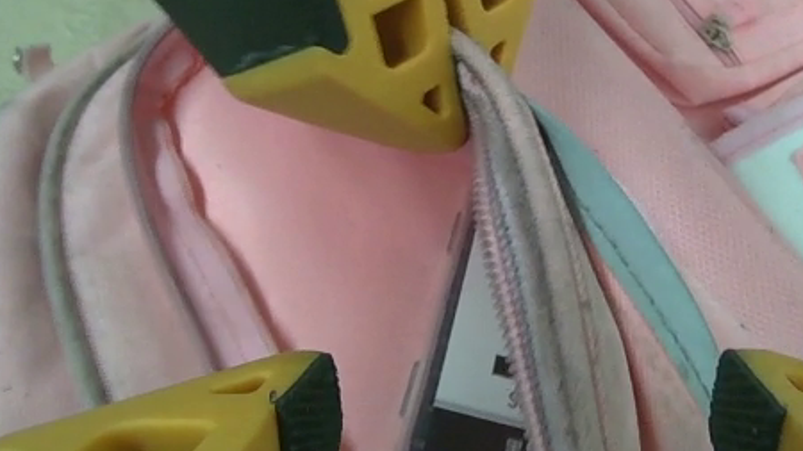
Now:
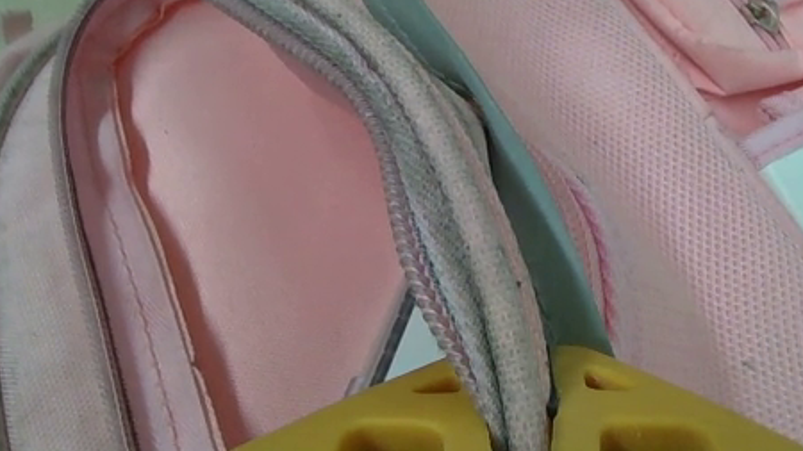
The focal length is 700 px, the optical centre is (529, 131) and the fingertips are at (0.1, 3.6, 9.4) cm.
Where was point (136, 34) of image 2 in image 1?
[178, 81]
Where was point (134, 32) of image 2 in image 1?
[176, 80]
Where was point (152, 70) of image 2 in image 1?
[194, 112]
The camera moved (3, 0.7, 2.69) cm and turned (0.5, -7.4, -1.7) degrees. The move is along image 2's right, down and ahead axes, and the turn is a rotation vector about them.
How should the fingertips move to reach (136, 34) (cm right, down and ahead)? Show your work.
Same point in image 1: (178, 81)
Lens distortion: small
Corrected for the turn = (178, 81) rotated by (-0.5, 7.4, 1.7) degrees = (286, 81)
Disparity in x = 286 - 136 = 150 px
Pixels from centre = 286 - 529 = -243 px
Depth = (focal length · move right - pixels from centre · move ahead) / disparity = (700 · 3 - (-243) · 2.69) / 150 = (2100 - (-653.67)) / 150 = 2753.67 / 150 = 18.4 cm
Right of the camera = (x - centre x) · depth / focal length = (136 - 529) · 18.4 / 700 = -10.3 cm
Down from the camera = (y - centre y) · depth / focal length = (34 - 131) · 18.4 / 700 = -2.5 cm
From the fingertips = (right, down, depth) - fingertips = (-10.3, -2.5, 18.4) - (0.1, 3.6, 9.4) = (-10.4, -6.1, 9.0) cm
Between the fingers? no
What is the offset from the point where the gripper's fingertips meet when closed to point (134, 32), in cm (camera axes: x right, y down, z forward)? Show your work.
Same point in image 1: (176, 80)
Lens distortion: small
Corrected for the turn = (176, 80) rotated by (-0.5, 7.4, 1.7) degrees = (285, 80)
Disparity in x = 285 - 134 = 151 px
Pixels from centre = 285 - 529 = -244 px
Depth = (focal length · move right - pixels from centre · move ahead) / disparity = (700 · 3 - (-244) · 2.69) / 151 = (2100 - (-656.36)) / 151 = 2756.36 / 151 = 18.3 cm
Right of the camera = (x - centre x) · depth / focal length = (134 - 529) · 18.3 / 700 = -10.3 cm
Down from the camera = (y - centre y) · depth / focal length = (32 - 131) · 18.3 / 700 = -2.6 cm
From the fingertips = (right, down, depth) - fingertips = (-10.3, -2.6, 18.3) - (0.1, 3.6, 9.4) = (-10.4, -6.2, 8.9) cm
Between the fingers? no
